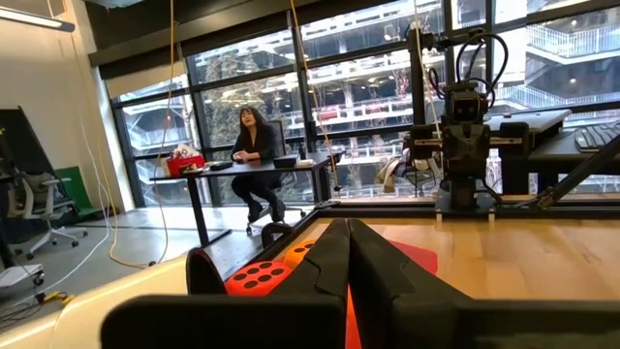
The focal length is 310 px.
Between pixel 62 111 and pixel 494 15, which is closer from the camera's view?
pixel 494 15

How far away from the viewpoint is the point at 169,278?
0.246m

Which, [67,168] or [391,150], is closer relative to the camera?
[391,150]

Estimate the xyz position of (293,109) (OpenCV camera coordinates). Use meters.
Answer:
(-0.201, -0.695, 3.178)

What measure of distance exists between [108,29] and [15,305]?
2971 mm

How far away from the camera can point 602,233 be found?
45.6 cm

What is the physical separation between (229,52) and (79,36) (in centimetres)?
190.6

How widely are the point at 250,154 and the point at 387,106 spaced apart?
4.263 ft

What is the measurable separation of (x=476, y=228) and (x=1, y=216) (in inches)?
161.68

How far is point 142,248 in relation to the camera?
2963mm

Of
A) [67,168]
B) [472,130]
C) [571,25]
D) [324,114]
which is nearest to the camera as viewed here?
[472,130]

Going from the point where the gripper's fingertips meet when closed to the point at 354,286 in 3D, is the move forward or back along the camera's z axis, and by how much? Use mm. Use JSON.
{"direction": "back", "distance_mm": 23}

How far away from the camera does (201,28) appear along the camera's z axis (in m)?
3.158

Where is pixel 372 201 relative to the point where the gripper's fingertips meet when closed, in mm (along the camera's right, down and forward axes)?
(130, 36, 630)

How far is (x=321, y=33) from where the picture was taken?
2889mm

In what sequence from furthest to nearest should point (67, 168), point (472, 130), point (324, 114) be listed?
point (67, 168)
point (324, 114)
point (472, 130)

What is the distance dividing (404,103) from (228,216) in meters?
2.137

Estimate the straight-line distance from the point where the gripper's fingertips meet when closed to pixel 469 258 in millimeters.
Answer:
417

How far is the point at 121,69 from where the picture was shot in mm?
3707

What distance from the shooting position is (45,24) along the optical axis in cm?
321.5

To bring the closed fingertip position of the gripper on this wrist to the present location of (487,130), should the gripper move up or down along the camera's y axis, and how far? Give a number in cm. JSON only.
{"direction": "up", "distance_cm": 9.3}

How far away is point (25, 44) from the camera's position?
331.8cm

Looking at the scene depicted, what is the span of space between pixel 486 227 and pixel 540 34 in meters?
2.534

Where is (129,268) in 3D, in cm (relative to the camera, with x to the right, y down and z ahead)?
(-155.2, 76.3, 263.1)

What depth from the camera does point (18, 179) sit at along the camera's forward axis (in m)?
3.032

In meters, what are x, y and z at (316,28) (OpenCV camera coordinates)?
(0.032, -1.379, 2.890)
